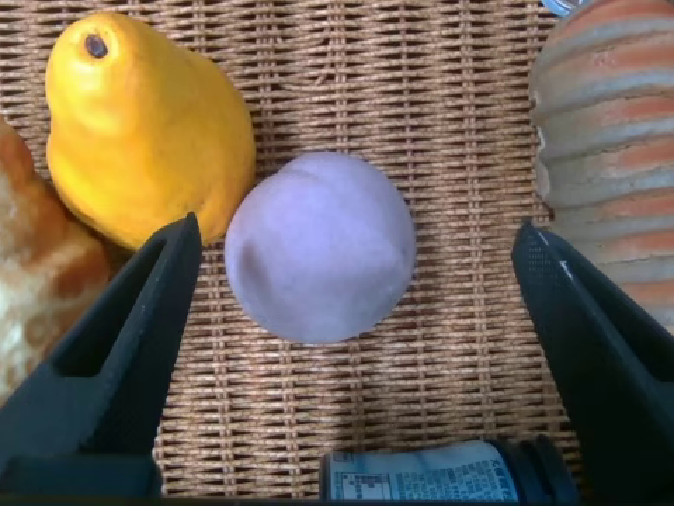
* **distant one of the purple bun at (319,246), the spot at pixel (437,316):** spot at pixel (437,316)
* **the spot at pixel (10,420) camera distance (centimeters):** 7.4
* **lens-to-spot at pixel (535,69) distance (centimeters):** 18.4
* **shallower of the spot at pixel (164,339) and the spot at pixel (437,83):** spot at pixel (164,339)
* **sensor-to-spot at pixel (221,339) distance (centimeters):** 19.4
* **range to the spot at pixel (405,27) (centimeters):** 20.0
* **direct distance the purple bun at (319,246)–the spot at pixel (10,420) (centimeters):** 9.1
